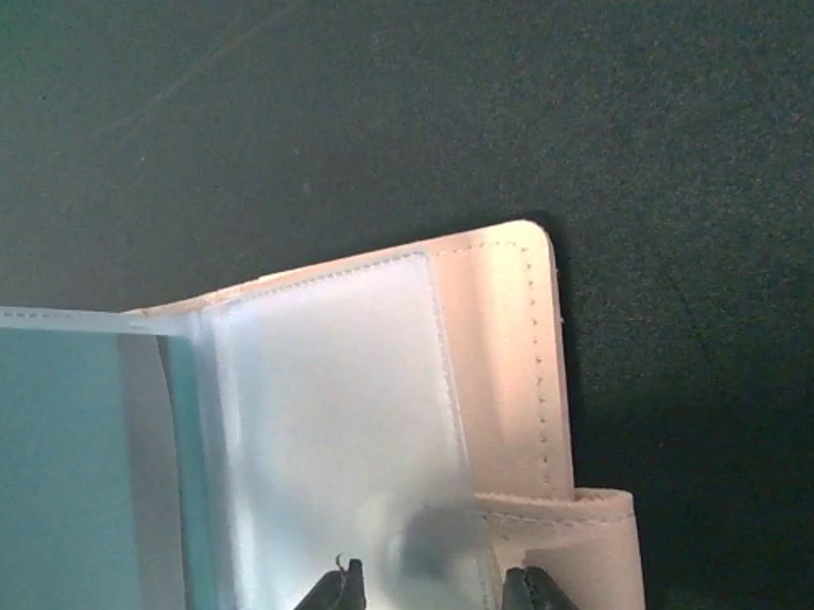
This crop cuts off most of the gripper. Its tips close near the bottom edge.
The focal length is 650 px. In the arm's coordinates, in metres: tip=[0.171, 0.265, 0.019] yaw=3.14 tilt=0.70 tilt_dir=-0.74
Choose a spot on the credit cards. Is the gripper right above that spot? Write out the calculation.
Credit cards: at (28, 526)
Spot straight below the gripper: (449, 596)
Gap right in the picture ≈ -0.052 m
Gap up in the picture ≈ 0.011 m
Picture right, in the arm's axes = (cos(yaw), sin(yaw)) = (cos(3.14), sin(3.14)) = (-1.000, 0.002)
Picture up, in the arm's axes = (-sin(yaw), cos(yaw)) = (-0.002, -1.000)
Move = gap right × picture right + gap up × picture up = -0.052 × (-1.000, 0.002) + 0.011 × (-0.002, -1.000) = (0.052, -0.011) m
Target = tip + move = (0.171, 0.265) + (0.052, -0.011) = (0.223, 0.254) m
Length of the move = √(0.052² + (-0.011)²) = 0.053 m
Lined up (within 0.02 m)? 0.053 ≥ 0.02, so no
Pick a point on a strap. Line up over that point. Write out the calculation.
Strap: at (589, 559)
Spot straight below the gripper: (449, 596)
Gap right in the picture ≈ 0.022 m
Gap up in the picture ≈ 0.009 m
Picture right, in the arm's axes = (cos(yaw), sin(yaw)) = (cos(3.14), sin(3.14)) = (-1.000, 0.002)
Picture up, in the arm's axes = (-sin(yaw), cos(yaw)) = (-0.002, -1.000)
Move = gap right × picture right + gap up × picture up = 0.022 × (-1.000, 0.002) + 0.009 × (-0.002, -1.000) = (-0.022, -0.009) m
Target = tip + move = (0.171, 0.265) + (-0.022, -0.009) = (0.149, 0.256) m
Length of the move = √((-0.022)² + (-0.009)²) = 0.024 m
Lined up already (within 0.02 m)? 0.024 ≥ 0.02, so no
